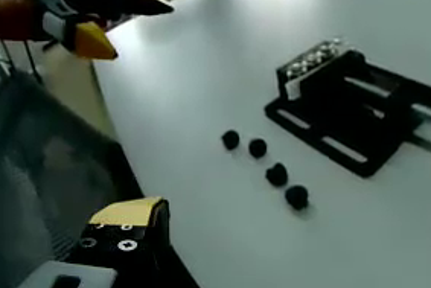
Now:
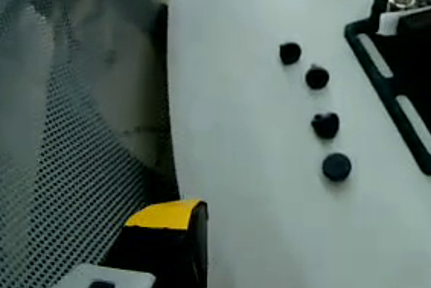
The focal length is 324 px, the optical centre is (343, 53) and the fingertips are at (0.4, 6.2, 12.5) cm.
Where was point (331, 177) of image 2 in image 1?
[295, 205]
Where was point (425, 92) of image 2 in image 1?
[339, 125]
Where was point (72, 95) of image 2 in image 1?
[67, 229]
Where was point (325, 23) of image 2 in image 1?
[247, 110]
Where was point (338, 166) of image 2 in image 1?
[298, 194]
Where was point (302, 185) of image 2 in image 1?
[275, 221]
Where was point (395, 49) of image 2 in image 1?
[304, 108]
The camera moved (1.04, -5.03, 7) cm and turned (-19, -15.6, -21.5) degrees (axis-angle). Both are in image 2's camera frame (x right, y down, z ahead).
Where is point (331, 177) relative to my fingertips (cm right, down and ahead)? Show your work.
Same point in image 1: (295, 205)
Lens distortion: large, but it mostly cancels out here
Without the rotation = (295, 205) rotated by (19, 15.6, 21.5) degrees = (355, 79)
Disparity in y = 79 − 177 = -98 px
Pixels from centre = 79 − 53 = 26 px
Depth = (focal length × move down − pixels from centre × move ahead) ÷ disparity = (324 × (-5.03) − 26 × 7) ÷ (-98) = (-1629.72 − 182) ÷ (-98) = -1811.72 ÷ (-98) = 18.5 cm
Right of the camera ≈ -0.8 cm
Down from the camera ≈ 7.5 cm
Offset = (right, down, depth) − fingertips = (-0.8, 7.5, 18.5) − (0.4, 6.2, 12.5) = (-1.2, 1.3, 6.0) cm
If I closed now, would that point be between the fingertips? no
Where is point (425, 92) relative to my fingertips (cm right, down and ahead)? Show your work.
Same point in image 1: (339, 125)
Lens distortion: small
Without the rotation = (339, 125) rotated by (19, 15.6, 21.5) degrees = (421, 29)
Disparity in y = 29 − 92 = -63 px
Pixels from centre = 29 − 53 = -24 px
Depth = (focal length × move down − pixels from centre × move ahead) ÷ disparity = (324 × (-5.03) − (-24) × 7) ÷ (-63) = (-1629.72 − (-168)) ÷ (-63) = -1461.72 ÷ (-63) = 23.2 cm
Right of the camera = (x − centre x) × depth ÷ focal length = (425 − 343) × 23.2 ÷ 324 = 5.9 cm
Down from the camera = (y − centre y) × depth ÷ focal length = (92 − 53) × 23.2 ÷ 324 = 2.8 cm
Offset = (right, down, depth) − fingertips = (5.9, 2.8, 23.2) − (0.4, 6.2, 12.5) = (5.5, -3.4, 10.7) cm
If I closed now, would that point be between the fingertips? no
